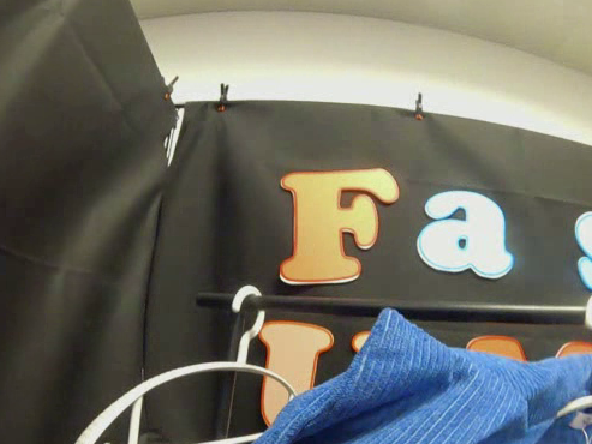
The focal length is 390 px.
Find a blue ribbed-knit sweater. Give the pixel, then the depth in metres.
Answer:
[452,429], 0.106 metres

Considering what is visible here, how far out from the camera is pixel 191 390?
0.80 m

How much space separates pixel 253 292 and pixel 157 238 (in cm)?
65.7

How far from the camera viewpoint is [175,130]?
117.9 centimetres

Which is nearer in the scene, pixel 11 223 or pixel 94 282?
pixel 11 223

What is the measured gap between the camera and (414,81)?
5.923 feet

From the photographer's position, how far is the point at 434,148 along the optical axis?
40.71 inches

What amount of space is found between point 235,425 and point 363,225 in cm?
62.6

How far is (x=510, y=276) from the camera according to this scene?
2.672 ft

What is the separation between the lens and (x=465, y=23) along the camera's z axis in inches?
80.08

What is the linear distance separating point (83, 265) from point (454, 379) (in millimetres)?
723

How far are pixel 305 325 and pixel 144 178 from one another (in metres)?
0.60

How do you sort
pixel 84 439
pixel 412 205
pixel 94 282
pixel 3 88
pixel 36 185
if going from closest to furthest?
pixel 84 439 → pixel 3 88 → pixel 36 185 → pixel 94 282 → pixel 412 205

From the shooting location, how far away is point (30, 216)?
20.20 inches

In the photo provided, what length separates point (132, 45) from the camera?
0.76 m

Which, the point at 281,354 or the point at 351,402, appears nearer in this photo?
the point at 351,402

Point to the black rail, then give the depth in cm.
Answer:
(461, 309), 29.8 cm

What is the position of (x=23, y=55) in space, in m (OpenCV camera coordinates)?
(-0.395, -0.310, 0.414)

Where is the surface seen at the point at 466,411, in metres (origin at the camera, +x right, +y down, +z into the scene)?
(0.062, 0.074, 0.112)
